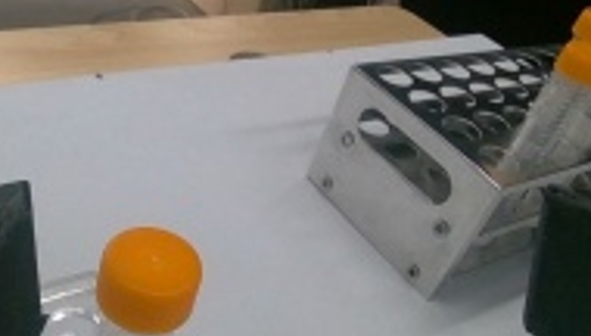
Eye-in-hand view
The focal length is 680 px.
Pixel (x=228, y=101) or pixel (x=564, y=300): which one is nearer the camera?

pixel (x=564, y=300)

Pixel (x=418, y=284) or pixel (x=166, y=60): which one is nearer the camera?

pixel (x=418, y=284)

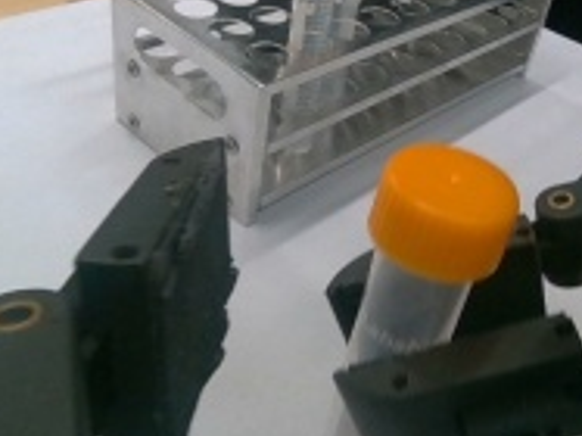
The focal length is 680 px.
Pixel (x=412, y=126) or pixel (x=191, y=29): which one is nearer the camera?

pixel (x=191, y=29)

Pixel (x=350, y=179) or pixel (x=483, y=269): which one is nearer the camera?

pixel (x=483, y=269)

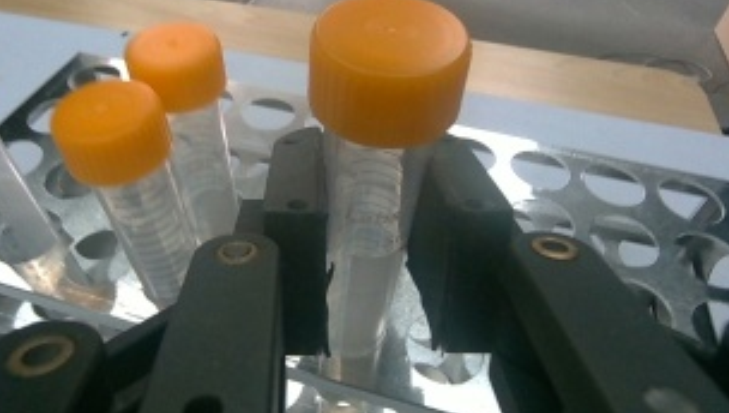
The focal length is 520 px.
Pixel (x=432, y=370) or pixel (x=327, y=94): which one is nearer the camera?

pixel (x=327, y=94)

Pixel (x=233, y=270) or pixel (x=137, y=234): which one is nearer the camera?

pixel (x=233, y=270)

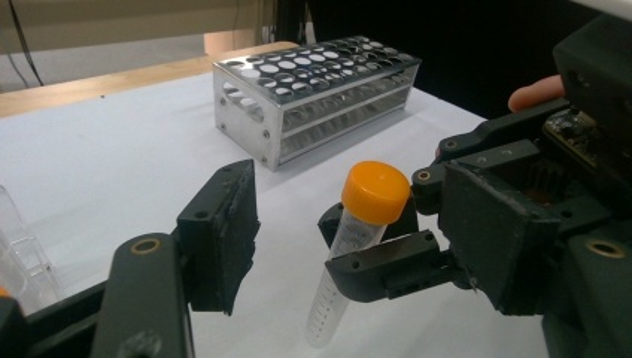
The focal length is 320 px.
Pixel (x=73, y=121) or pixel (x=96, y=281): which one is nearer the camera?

pixel (x=96, y=281)

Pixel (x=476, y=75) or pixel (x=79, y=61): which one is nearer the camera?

pixel (x=476, y=75)

